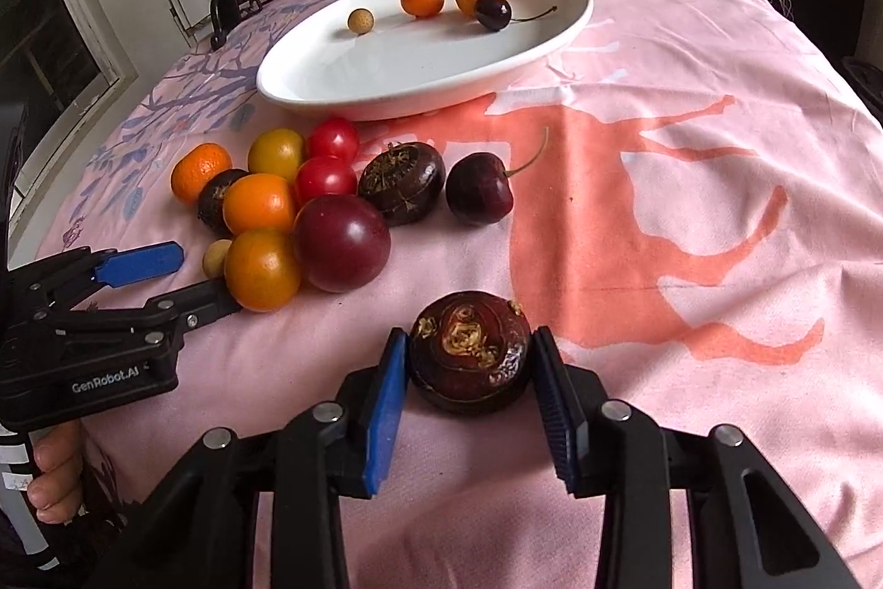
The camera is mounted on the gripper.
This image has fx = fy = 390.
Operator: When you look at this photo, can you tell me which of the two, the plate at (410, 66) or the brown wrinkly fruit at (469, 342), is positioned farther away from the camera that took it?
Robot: plate
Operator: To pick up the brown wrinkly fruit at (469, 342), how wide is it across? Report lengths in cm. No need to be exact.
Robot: 3
